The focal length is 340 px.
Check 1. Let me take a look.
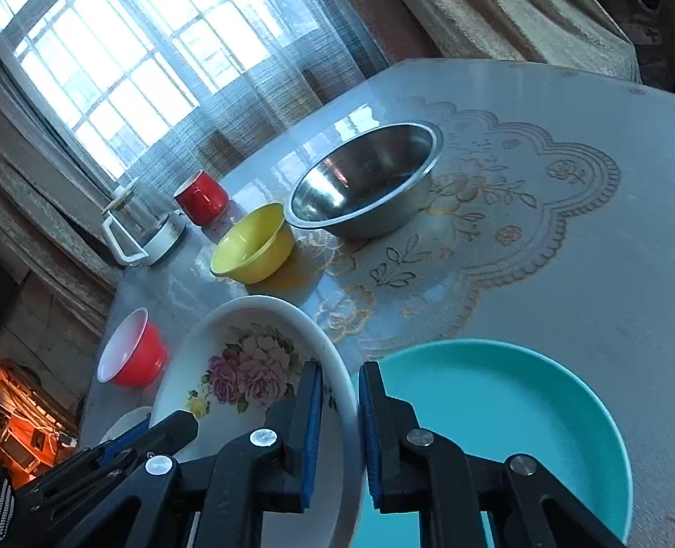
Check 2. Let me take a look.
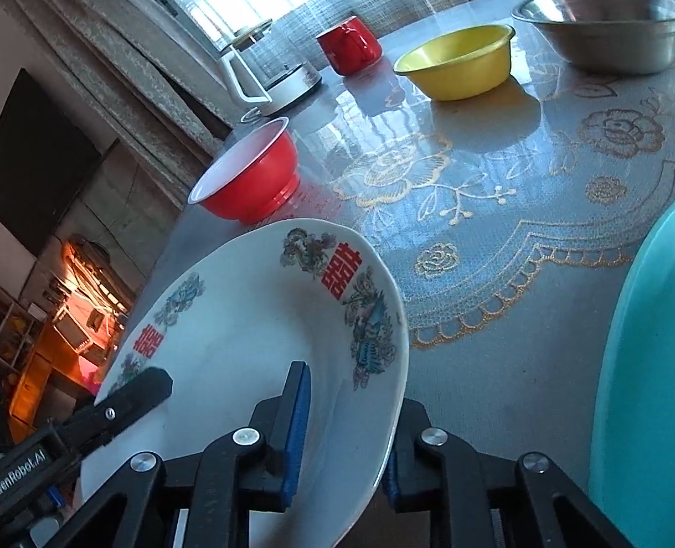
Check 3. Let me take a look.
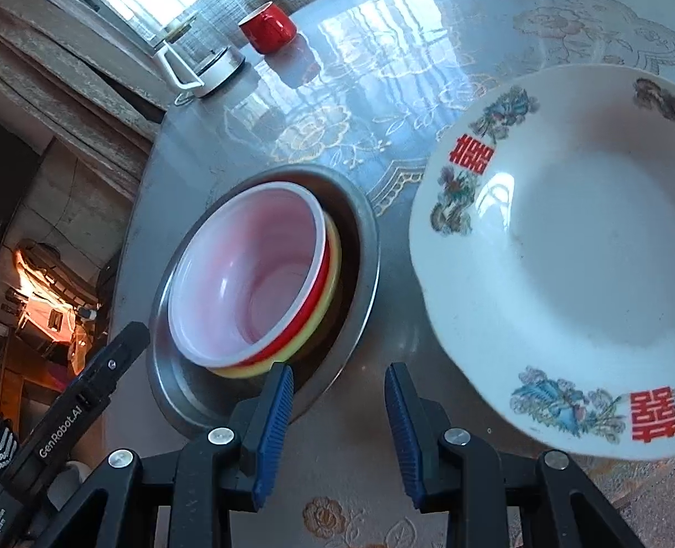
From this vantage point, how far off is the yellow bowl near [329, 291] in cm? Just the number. 16.1
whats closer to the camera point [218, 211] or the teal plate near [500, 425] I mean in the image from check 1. teal plate near [500, 425]
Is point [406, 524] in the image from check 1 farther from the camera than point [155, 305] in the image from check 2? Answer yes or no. No
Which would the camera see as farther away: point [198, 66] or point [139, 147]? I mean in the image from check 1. point [139, 147]
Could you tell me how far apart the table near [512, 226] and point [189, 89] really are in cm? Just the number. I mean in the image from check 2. 100.8
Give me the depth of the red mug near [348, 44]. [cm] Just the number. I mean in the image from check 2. 44.1
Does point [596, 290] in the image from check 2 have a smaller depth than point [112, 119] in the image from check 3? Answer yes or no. Yes
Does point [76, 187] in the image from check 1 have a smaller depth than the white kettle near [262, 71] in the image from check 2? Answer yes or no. No
